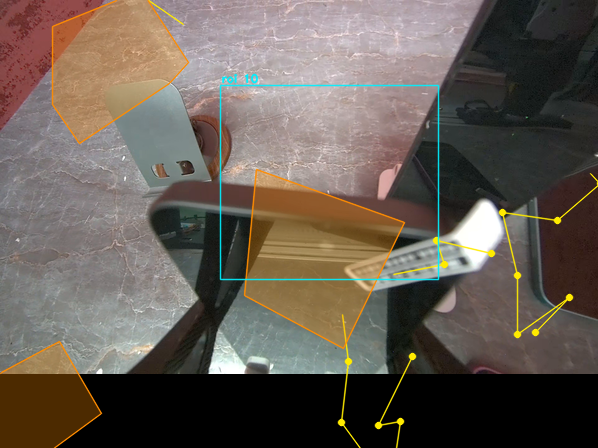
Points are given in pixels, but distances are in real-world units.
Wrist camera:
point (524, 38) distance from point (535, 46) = 0.5 cm
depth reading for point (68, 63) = 35.5 cm
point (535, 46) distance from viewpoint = 7.1 cm
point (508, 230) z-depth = 18.7 cm
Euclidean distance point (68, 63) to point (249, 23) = 31.5 cm
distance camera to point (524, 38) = 7.0 cm
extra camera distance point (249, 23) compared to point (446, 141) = 22.5 cm
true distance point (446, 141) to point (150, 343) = 27.6 cm
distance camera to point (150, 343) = 19.3 cm
